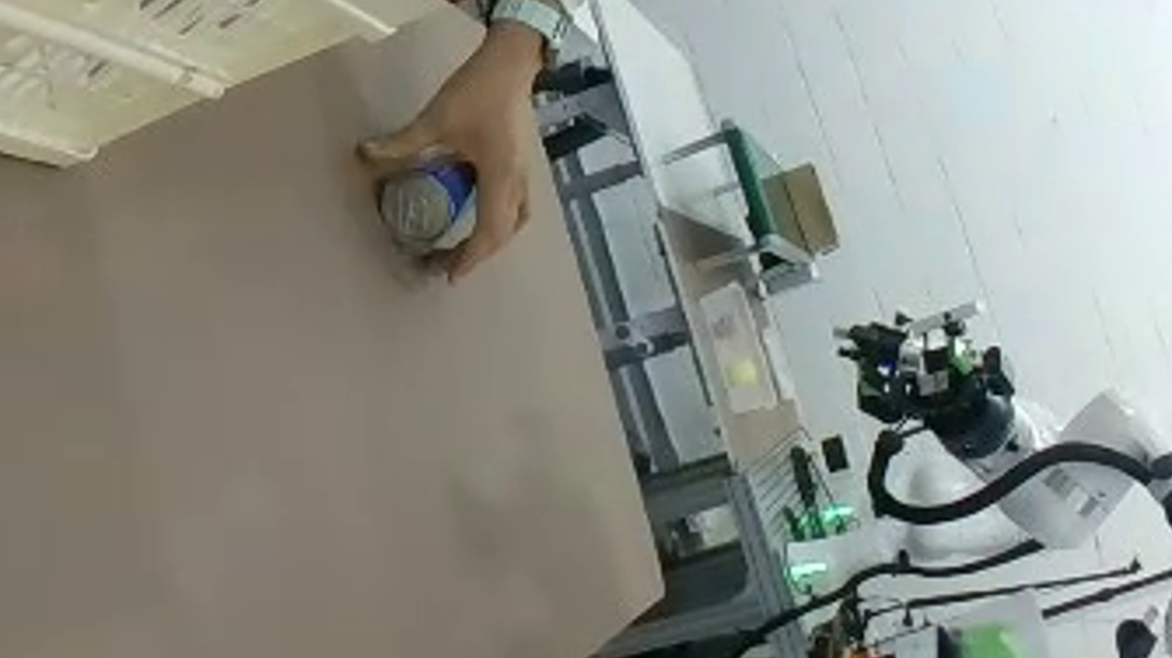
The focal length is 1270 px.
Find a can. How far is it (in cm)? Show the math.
Pixel: (432, 201)
Edges: (382, 219), (475, 200)
Span in pixels = √((475 − 382)² + (219 − 200)²) = 95 px
True span ≈ 7.5 cm
Depth = focal length × true span / span in pixels = 1270 × 7.5 / 95 = 100.3 cm
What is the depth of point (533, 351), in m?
1.19
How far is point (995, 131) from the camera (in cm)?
385.9
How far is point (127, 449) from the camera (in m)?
0.58
